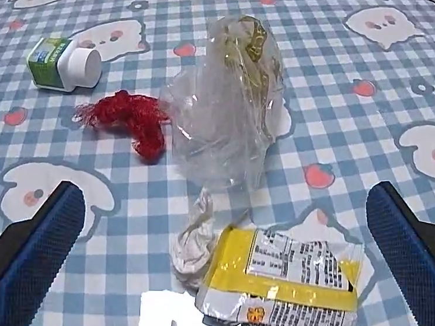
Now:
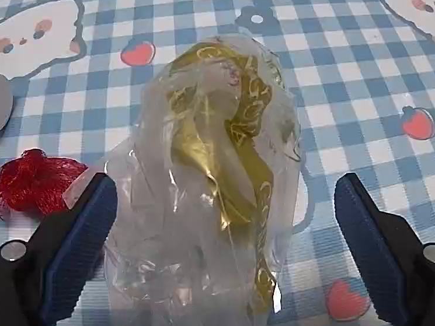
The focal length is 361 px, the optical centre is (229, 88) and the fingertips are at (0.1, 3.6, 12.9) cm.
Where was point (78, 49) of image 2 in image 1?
[144, 47]
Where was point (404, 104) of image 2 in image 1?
[354, 78]
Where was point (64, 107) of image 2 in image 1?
[137, 77]
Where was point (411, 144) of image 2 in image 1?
[358, 98]
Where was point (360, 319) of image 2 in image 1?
[329, 188]
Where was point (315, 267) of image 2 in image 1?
[297, 156]
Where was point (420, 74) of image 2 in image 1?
[366, 62]
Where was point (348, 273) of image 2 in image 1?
[318, 160]
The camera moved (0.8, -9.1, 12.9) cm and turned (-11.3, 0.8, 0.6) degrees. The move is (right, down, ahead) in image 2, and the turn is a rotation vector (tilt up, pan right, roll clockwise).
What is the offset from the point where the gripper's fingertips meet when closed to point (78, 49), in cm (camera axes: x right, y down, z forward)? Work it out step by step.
In image 1: (144, 47)
Lens distortion: significant, but it mostly cancels in the depth
Without the rotation = (144, 47) rotated by (11.3, -0.8, -0.6) degrees = (134, -27)
Disparity in y = -27 - 49 = -76 px
Pixels from centre = -27 - 88 = -115 px
Depth = (focal length * move down - pixels from centre * move ahead) / disparity = (361 * (-9.1) - (-115) * 12.9) / (-76) = (-3285.1 - (-1483.5)) / (-76) = -1801.6 / (-76) = 23.7 cm
Right of the camera ~ -10.7 cm
Down from the camera ~ -2.7 cm
Offset = (right, down, depth) - fingertips = (-10.7, -2.7, 23.7) - (0.1, 3.6, 12.9) = (-10.8, -6.3, 10.8) cm
Between the fingers? no
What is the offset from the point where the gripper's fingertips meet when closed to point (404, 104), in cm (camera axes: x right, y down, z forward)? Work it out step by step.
In image 1: (354, 78)
Lens distortion: significant, but it mostly cancels in the depth
Without the rotation = (354, 78) rotated by (11.3, -0.8, -0.6) degrees = (351, 4)
Disparity in y = 4 - 104 = -100 px
Pixels from centre = 4 - 88 = -84 px
Depth = (focal length * move down - pixels from centre * move ahead) / disparity = (361 * (-9.1) - (-84) * 12.9) / (-100) = (-3285.1 - (-1083.6)) / (-100) = -2201.5 / (-100) = 22.0 cm
Right of the camera ~ 11.6 cm
Down from the camera ~ 1.1 cm
Offset = (right, down, depth) - fingertips = (11.6, 1.1, 22.0) - (0.1, 3.6, 12.9) = (11.5, -2.5, 9.1) cm
Between the fingers? no
